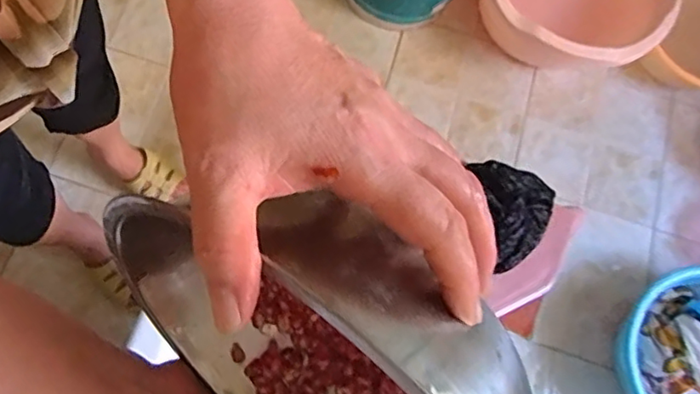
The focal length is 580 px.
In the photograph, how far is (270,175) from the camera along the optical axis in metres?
0.198

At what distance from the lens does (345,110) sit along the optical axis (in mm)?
203

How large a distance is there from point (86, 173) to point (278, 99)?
100.2cm

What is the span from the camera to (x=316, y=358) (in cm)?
40.9

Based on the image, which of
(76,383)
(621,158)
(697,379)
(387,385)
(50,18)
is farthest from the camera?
(621,158)

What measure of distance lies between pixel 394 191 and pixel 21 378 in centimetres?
21.2

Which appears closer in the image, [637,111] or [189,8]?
[189,8]

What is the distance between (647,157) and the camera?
4.354ft

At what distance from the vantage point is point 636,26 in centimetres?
125.0

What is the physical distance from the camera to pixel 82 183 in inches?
41.94

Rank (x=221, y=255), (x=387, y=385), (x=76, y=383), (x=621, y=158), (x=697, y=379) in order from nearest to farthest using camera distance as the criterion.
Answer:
(x=221, y=255) → (x=76, y=383) → (x=387, y=385) → (x=697, y=379) → (x=621, y=158)

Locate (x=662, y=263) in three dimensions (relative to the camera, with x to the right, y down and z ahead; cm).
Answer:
(58.1, 12.3, 126.6)

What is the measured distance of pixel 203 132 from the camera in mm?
190

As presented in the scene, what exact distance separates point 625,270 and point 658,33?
1.485 feet

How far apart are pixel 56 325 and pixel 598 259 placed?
1.138 metres

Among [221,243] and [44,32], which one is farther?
[44,32]

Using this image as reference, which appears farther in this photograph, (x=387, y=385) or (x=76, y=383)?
(x=387, y=385)

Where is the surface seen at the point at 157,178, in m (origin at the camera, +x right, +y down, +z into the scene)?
(-0.363, -0.035, 1.045)

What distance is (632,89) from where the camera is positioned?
134.7 cm

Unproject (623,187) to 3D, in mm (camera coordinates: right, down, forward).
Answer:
(535, -23, 1310)

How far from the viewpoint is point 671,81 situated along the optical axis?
1.339 m

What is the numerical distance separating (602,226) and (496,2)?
485 mm

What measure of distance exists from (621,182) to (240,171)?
1256 mm
